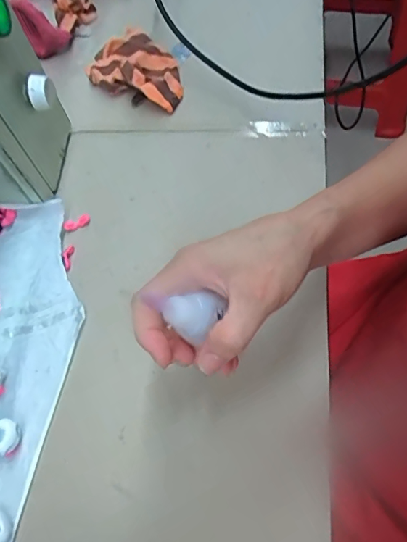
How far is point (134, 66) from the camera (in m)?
0.453
